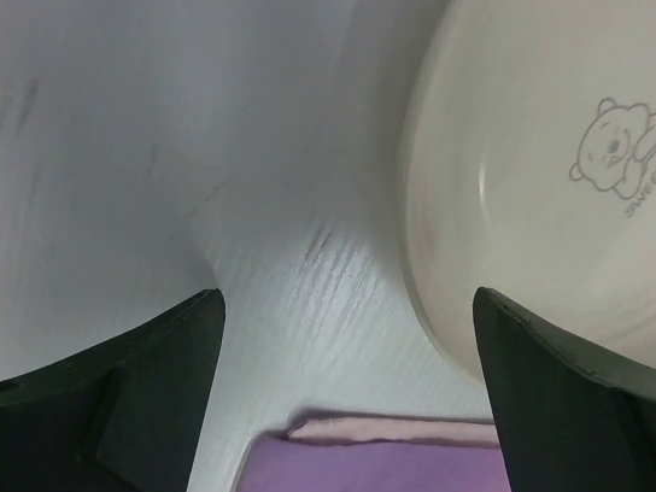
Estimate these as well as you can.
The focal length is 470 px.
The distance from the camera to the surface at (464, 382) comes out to 7.8 in.
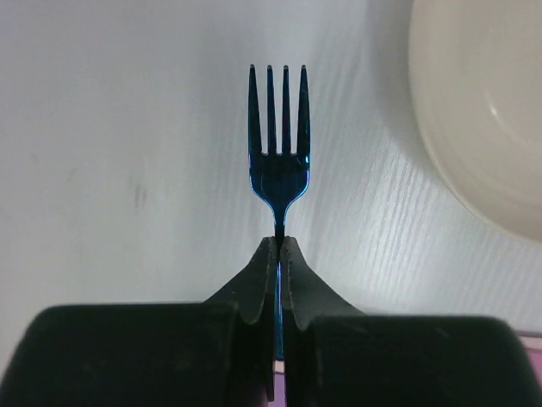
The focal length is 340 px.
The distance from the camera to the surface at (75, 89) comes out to 6.3 in.
